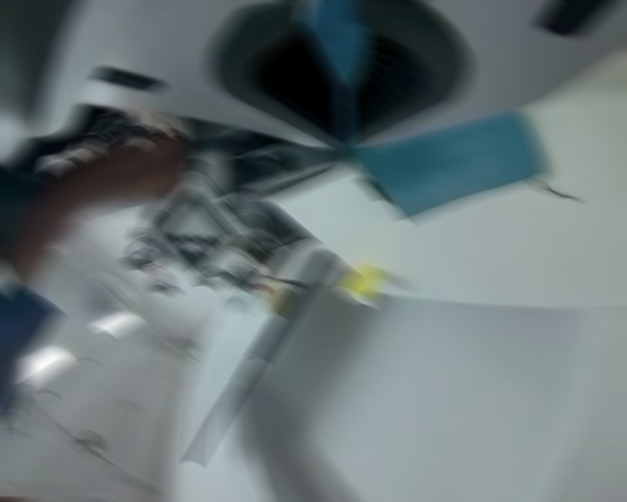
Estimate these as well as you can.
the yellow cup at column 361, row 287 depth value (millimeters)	433
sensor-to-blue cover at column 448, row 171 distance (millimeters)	150
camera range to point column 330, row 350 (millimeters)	885
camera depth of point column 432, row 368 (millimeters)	455
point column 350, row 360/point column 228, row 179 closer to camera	point column 228, row 179
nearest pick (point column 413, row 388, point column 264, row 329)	point column 413, row 388
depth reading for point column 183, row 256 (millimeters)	159
